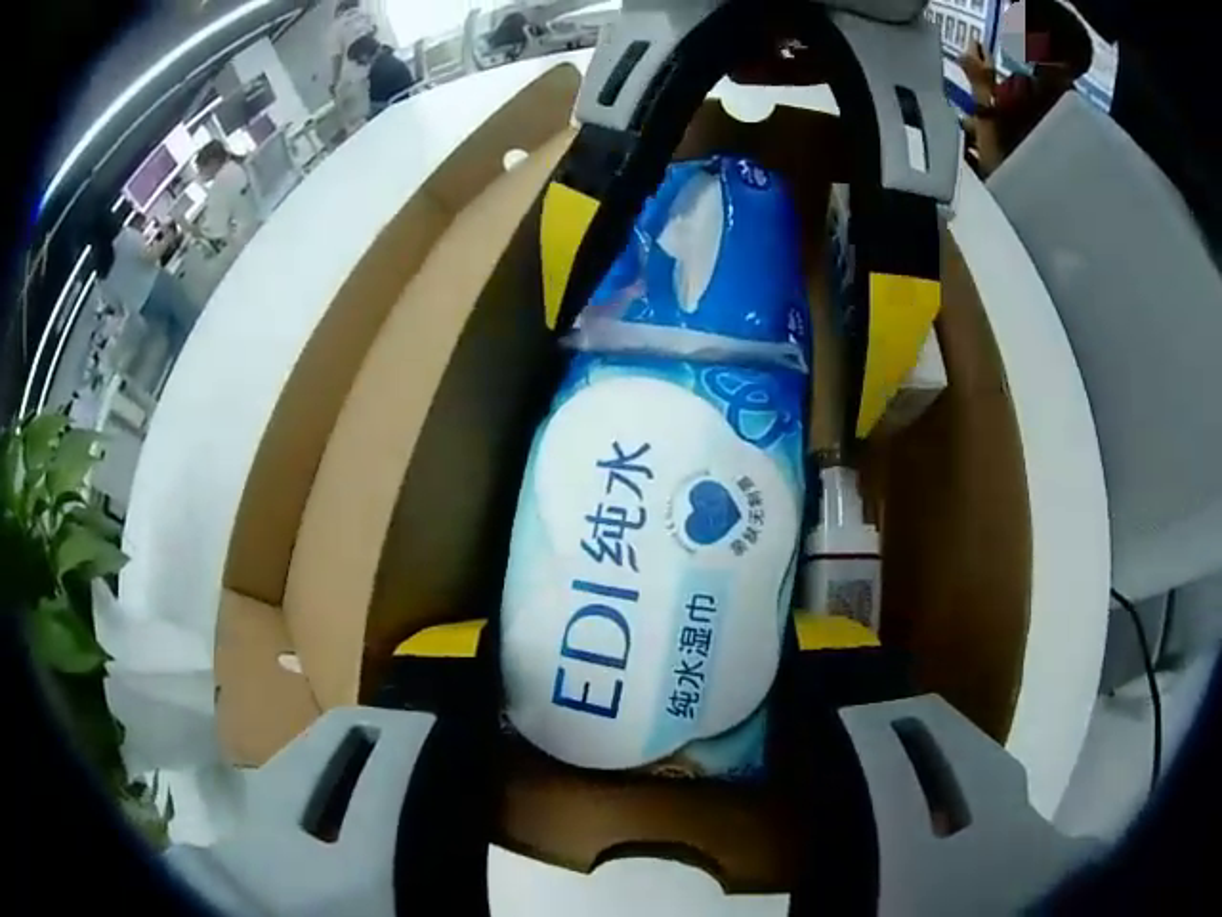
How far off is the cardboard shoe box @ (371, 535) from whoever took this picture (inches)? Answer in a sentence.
Seen from the camera, the cardboard shoe box @ (371, 535) lies at a depth of 3.3 in.
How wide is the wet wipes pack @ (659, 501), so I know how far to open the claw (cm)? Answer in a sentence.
The estimated width of the wet wipes pack @ (659, 501) is 7.8 cm.
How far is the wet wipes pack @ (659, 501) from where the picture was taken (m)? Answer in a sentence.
The distance between the lens and the wet wipes pack @ (659, 501) is 0.103 m.
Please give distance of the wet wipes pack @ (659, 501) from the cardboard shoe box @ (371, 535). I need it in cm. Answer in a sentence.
In the real scene, the wet wipes pack @ (659, 501) and the cardboard shoe box @ (371, 535) are separated by 7.5 cm, point to point.
